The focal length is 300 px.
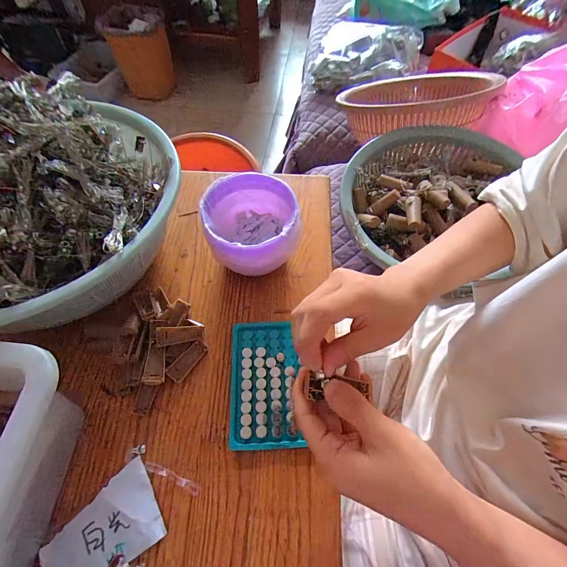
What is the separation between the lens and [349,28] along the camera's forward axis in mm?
768

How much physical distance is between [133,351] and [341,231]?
1.300ft

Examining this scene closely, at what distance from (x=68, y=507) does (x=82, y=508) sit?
1.3 cm

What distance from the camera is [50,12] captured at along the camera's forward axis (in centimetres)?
121.5

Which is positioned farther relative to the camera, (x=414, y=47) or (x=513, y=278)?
(x=414, y=47)

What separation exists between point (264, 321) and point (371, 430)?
7.92 inches

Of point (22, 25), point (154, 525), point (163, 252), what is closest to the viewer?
point (154, 525)

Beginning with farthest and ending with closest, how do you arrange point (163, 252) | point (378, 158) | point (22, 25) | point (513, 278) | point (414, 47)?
point (22, 25) → point (414, 47) → point (378, 158) → point (163, 252) → point (513, 278)

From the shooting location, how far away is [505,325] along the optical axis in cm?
25.3

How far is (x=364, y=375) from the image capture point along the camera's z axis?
0.237 metres

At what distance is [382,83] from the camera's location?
678mm

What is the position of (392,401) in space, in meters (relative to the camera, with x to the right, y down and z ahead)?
(0.127, 0.137, 0.355)

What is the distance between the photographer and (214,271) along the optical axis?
15.72 inches

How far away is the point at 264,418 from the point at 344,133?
63.7 cm

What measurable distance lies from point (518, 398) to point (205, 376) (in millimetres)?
292

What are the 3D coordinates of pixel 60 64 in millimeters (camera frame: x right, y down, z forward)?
(-944, -923, 1282)

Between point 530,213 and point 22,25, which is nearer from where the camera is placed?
point 530,213

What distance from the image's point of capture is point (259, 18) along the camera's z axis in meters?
1.691

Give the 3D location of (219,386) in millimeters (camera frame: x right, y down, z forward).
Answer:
(-71, 113, 335)

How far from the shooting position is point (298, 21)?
2.235 metres

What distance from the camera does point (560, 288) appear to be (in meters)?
0.213

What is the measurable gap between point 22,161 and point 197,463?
1.038ft

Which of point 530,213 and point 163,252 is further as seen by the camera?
point 163,252
